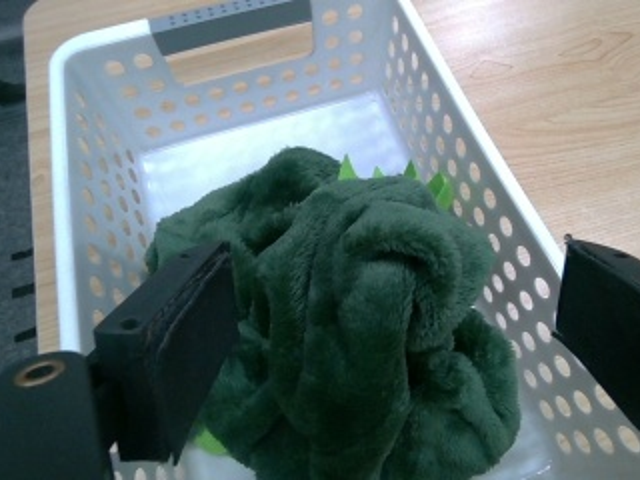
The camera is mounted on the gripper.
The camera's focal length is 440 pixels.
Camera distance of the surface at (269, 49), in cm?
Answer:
29.1
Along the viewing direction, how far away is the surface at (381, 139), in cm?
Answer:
26.5
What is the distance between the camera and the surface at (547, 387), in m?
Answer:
0.174
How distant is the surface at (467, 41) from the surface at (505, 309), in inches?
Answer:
8.1
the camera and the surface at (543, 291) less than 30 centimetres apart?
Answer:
yes
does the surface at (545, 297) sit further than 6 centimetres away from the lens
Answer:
yes
